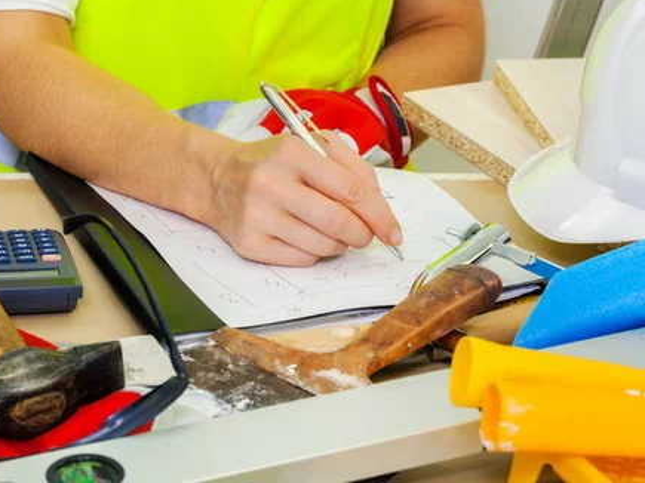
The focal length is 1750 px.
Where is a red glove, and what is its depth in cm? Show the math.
Position in the image: (337, 114)
Opposite edges: (226, 114), (411, 129)
Apparent size = √((411 − 226)² + (129 − 114)²) = 186 px
Real size ≈ 13.3 cm
Depth = focal length × real size / apparent size = 1750 × 13.3 / 186 = 125.1 cm
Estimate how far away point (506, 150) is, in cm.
121.1
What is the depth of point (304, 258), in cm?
104.8
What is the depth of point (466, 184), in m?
1.231
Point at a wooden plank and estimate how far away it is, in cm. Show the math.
Position in the image: (473, 126)
Opposite edges: (408, 92), (530, 156)
Apparent size = √((530 − 408)² + (156 − 92)²) = 138 px
Real size ≈ 9.8 cm
Depth = focal length × real size / apparent size = 1750 × 9.8 / 138 = 124.3 cm
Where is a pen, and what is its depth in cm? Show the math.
Position in the image: (298, 125)
Opposite edges: (263, 82), (402, 260)
Apparent size = √((402 − 263)² + (260 − 82)²) = 226 px
Real size ≈ 14.2 cm
Depth = focal length × real size / apparent size = 1750 × 14.2 / 226 = 110.0 cm
